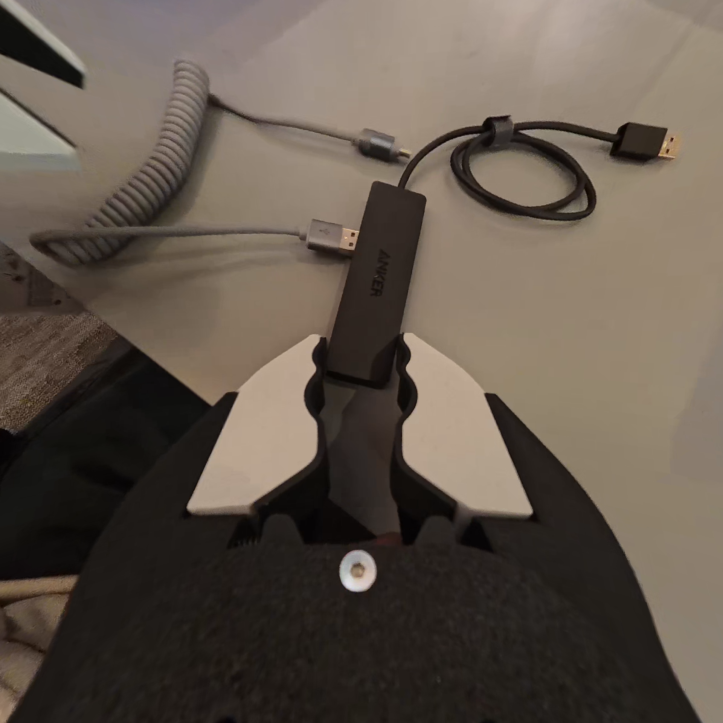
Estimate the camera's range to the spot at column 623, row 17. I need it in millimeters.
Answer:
Close to 226 millimeters.
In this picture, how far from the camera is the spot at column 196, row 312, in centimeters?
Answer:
Looks like 15.2 centimeters.
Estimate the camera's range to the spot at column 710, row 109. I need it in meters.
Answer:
Approximately 0.205 meters.
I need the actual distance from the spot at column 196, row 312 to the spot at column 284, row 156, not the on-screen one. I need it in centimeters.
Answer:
Close to 10.7 centimeters.
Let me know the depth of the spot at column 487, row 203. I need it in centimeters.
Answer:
Maybe 17.7 centimeters.
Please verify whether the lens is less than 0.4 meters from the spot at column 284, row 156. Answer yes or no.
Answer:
Yes.
